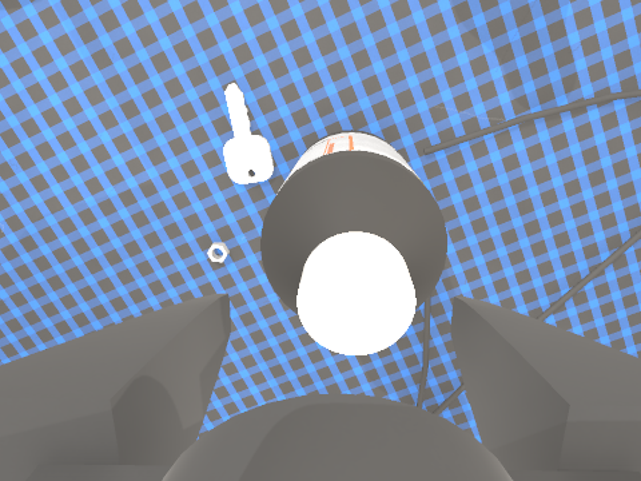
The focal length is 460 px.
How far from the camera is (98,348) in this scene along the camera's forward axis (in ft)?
0.30

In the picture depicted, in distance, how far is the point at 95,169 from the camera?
0.808 feet

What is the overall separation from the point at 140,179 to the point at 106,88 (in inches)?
1.84

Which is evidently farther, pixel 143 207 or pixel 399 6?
pixel 143 207

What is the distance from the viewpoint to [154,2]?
219 mm

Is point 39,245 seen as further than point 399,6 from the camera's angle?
Yes

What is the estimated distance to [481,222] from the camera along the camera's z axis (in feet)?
0.80

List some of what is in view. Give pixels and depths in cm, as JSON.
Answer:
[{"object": "key", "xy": [245, 144], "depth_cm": 23.5}, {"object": "nut", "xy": [217, 257], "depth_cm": 25.6}, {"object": "bottle", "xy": [353, 263], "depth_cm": 11.2}]

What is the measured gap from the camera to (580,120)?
8.85 inches

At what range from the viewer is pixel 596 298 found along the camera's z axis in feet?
0.83

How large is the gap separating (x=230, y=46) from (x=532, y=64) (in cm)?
14.6

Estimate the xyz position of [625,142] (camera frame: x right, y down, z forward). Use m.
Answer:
(0.156, -0.050, 0.227)

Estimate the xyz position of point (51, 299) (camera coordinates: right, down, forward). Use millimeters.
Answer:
(-154, 34, 272)

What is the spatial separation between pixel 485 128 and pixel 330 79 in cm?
8.1

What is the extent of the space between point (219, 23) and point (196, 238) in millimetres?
110

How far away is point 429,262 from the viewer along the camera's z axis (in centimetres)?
14.2

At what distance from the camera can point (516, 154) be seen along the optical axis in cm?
23.2
